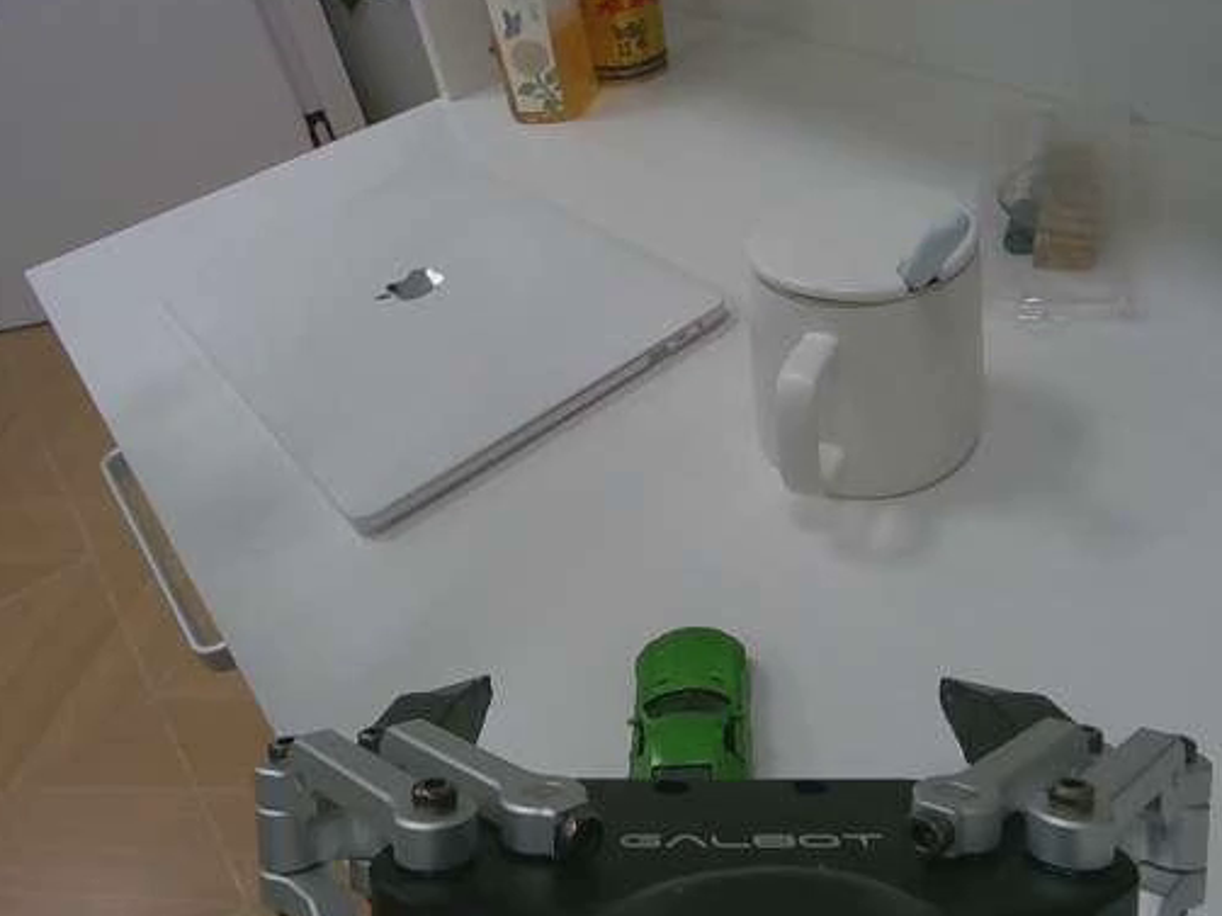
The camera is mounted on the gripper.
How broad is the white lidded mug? To fit around the white lidded mug, the fingers should spread 9 cm.
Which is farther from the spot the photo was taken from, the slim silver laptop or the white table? As for the slim silver laptop and the white table, the farther away is the slim silver laptop.
